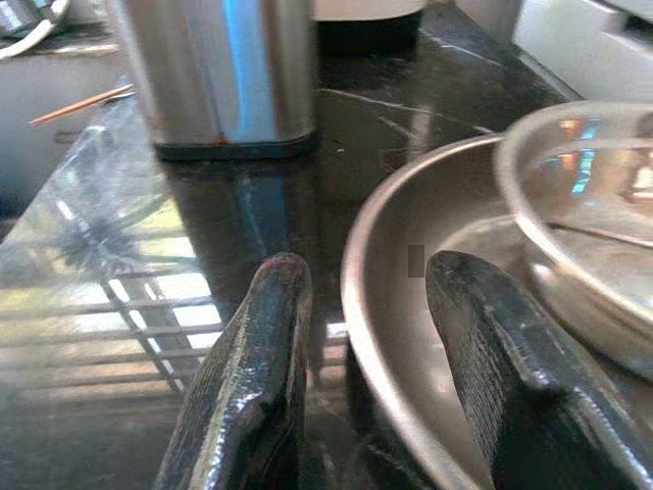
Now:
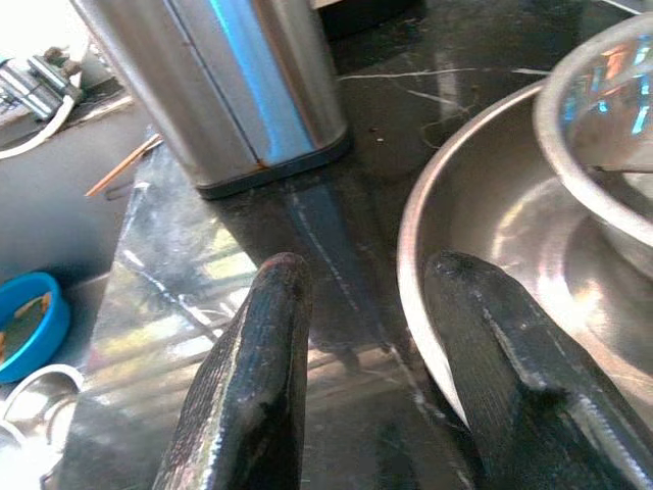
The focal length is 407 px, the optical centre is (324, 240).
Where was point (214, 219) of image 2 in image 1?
[160, 178]
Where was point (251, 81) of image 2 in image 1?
[235, 53]
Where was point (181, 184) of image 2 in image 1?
[137, 137]
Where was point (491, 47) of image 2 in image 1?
[461, 102]
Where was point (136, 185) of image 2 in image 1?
[90, 126]
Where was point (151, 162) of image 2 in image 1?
[113, 110]
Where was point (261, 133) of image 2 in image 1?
[231, 107]
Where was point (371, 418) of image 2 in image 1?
hidden
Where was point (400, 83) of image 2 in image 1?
[374, 108]
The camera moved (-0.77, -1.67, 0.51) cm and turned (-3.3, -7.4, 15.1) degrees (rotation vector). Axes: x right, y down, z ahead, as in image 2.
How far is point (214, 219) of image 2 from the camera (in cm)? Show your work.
In image 1: (160, 178)
Lens distortion: small
Without the rotation = (160, 178) rotated by (3.3, 7.4, -15.1) degrees = (204, 194)
Parallax in y = 194 - 219 = -25 px
Pixels from centre = 194 - 240 = -46 px
Depth = (focal length · move down - pixels from centre · move ahead) / parallax = (407 · (-1.67) - (-46) · 0.51) / (-25) = (-679.69 - (-23.46)) / (-25) = -656.23 / (-25) = 26.2 cm
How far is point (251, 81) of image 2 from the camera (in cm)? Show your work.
In image 1: (235, 53)
Lens distortion: small
Without the rotation = (235, 53) rotated by (3.3, 7.4, -15.1) degrees = (238, 53)
Parallax in y = 53 - 81 = -28 px
Pixels from centre = 53 - 240 = -187 px
Depth = (focal length · move down - pixels from centre · move ahead) / parallax = (407 · (-1.67) - (-187) · 0.51) / (-28) = (-679.69 - (-95.37)) / (-28) = -584.32 / (-28) = 20.9 cm
